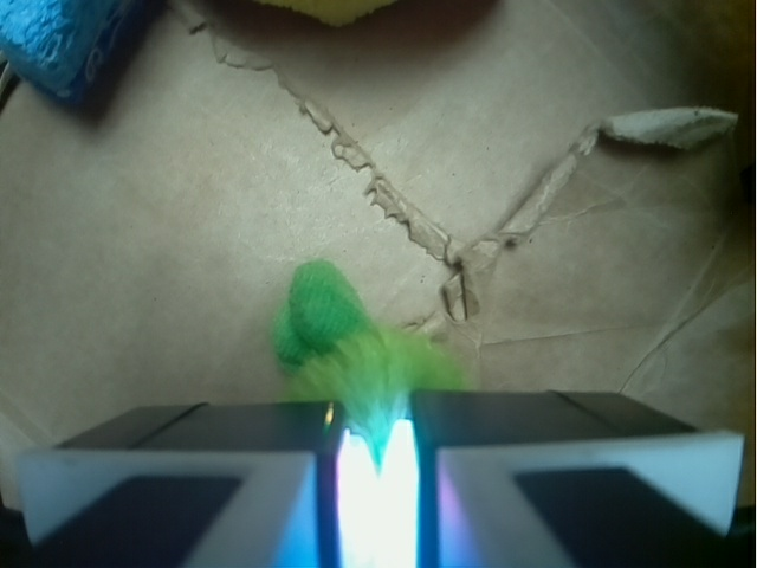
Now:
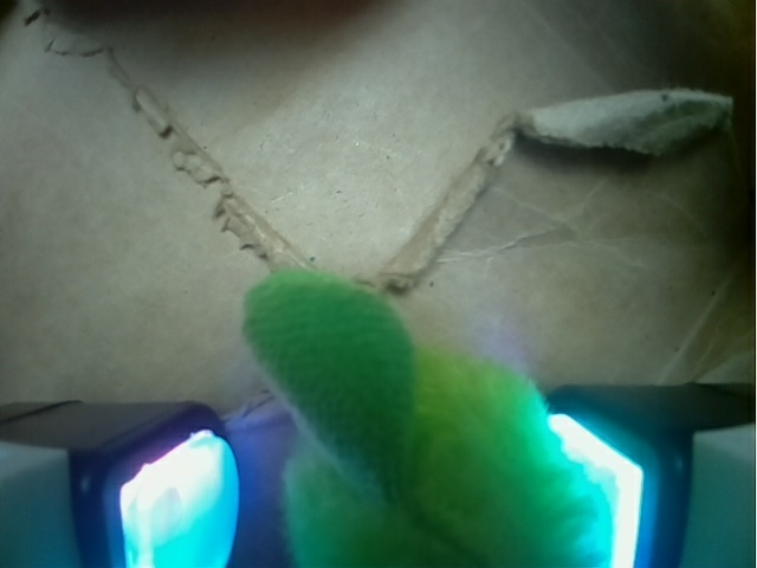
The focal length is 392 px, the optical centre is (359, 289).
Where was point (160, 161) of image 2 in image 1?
[323, 152]
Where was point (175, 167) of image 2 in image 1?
[335, 156]
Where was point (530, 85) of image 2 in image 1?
[585, 95]
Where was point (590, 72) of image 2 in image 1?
[627, 84]
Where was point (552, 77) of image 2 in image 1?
[601, 88]
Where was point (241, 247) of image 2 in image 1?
[386, 216]
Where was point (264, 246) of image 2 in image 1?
[406, 214]
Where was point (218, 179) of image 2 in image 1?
[368, 165]
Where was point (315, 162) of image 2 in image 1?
[436, 153]
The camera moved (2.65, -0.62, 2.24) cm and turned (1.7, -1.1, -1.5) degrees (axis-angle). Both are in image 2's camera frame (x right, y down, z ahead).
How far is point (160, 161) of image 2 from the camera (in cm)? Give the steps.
Match in image 1: (323, 152)
Lens distortion: small
Without the rotation = (323, 152) rotated by (-1.7, 1.1, 1.5) degrees = (334, 164)
Parallax in x = 334 − 160 = 174 px
Pixels from centre = 334 − 359 = -25 px
Depth = (focal length × move right − pixels from centre × move ahead) / parallax = (392 × 2.65 − (-25) × 2.24) / 174 = (1038.8 − (-56)) / 174 = 1094.8 / 174 = 6.3 cm
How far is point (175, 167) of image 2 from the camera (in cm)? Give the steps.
Match in image 1: (335, 156)
Lens distortion: small
Without the rotation = (335, 156) rotated by (-1.7, 1.1, 1.5) degrees = (346, 168)
Parallax in x = 346 − 175 = 171 px
Pixels from centre = 346 − 359 = -13 px
Depth = (focal length × move right − pixels from centre × move ahead) / parallax = (392 × 2.65 − (-13) × 2.24) / 171 = (1038.8 − (-29.12)) / 171 = 1067.92 / 171 = 6.2 cm
